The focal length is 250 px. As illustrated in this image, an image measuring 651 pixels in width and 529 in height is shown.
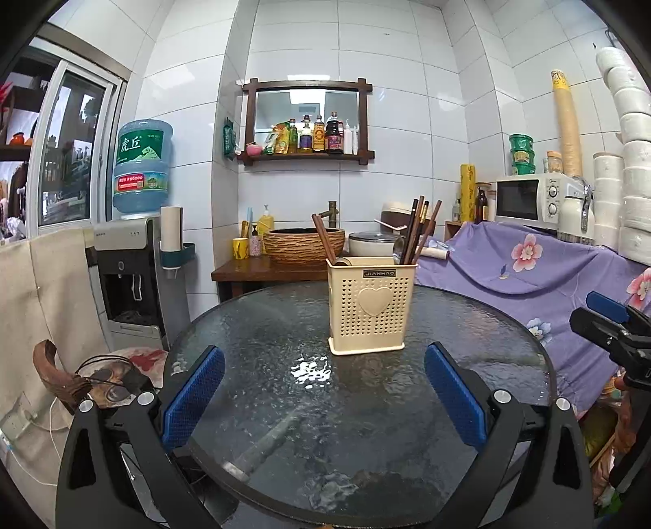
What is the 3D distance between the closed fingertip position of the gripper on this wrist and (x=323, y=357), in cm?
29.7

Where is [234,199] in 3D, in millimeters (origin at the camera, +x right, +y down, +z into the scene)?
(-501, -413, 1279)

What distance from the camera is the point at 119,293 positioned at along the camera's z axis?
0.773 m

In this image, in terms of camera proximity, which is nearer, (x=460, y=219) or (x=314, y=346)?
(x=314, y=346)

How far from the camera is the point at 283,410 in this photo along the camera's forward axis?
28.2 cm

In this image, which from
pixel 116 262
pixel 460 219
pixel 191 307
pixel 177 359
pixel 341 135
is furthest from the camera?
pixel 460 219

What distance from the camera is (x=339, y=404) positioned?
0.294 meters

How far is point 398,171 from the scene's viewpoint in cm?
137.8

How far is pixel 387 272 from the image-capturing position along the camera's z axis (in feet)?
1.246

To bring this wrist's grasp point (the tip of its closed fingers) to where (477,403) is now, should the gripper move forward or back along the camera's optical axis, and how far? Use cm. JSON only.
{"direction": "back", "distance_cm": 6.5}

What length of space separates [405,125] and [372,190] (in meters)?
0.490

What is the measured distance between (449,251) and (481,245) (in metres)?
0.253

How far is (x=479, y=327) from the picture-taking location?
0.484 m

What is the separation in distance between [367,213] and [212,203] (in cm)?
86.6

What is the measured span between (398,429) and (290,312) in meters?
0.400

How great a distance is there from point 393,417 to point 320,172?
133.2cm

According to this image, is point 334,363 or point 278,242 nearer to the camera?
point 334,363

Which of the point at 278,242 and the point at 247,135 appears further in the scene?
the point at 247,135

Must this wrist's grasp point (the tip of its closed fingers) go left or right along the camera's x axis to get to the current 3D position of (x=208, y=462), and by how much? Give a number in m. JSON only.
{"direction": "left", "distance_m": 0.121}

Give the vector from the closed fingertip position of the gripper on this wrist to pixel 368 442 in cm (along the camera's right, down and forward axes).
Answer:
(4.7, 15.1, 9.7)

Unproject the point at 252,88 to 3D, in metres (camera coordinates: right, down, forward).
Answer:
(-0.439, -1.109, 1.152)

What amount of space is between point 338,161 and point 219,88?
2.580 feet

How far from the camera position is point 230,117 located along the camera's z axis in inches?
41.68

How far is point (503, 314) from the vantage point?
1.759 ft

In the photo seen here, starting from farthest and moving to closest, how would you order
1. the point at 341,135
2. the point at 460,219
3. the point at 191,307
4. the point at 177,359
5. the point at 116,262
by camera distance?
1. the point at 460,219
2. the point at 341,135
3. the point at 191,307
4. the point at 116,262
5. the point at 177,359

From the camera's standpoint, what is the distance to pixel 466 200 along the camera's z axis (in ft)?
4.143

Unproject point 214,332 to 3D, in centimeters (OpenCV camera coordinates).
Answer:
(-23.1, 12.2, 47.8)
